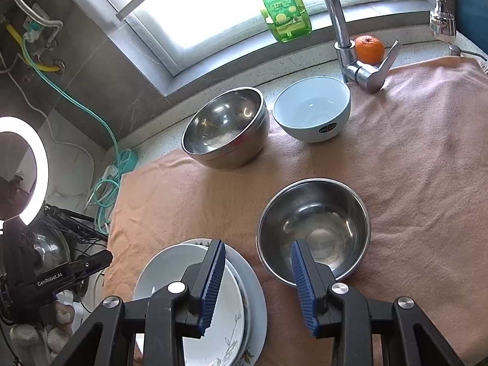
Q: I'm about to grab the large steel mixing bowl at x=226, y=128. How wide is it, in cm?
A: Looks like 12.5 cm.
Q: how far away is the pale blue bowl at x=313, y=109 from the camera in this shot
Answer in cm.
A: Looks like 30.8 cm.
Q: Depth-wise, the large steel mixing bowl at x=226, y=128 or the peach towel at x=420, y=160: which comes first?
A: That would be the peach towel.
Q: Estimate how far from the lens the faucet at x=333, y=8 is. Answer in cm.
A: It's 23.8 cm away.
